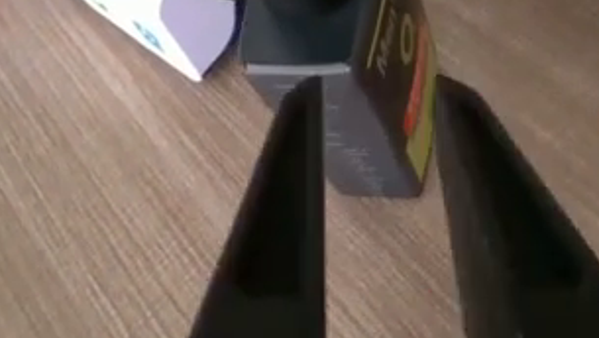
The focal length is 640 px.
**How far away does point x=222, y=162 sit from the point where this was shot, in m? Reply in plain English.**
Somewhere near 0.279m.

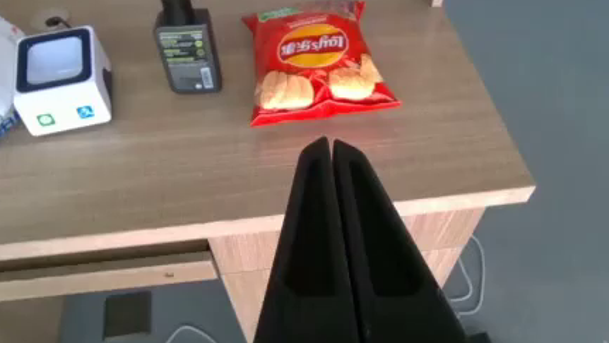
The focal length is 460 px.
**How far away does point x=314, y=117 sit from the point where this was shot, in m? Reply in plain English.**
Somewhere near 0.546m.

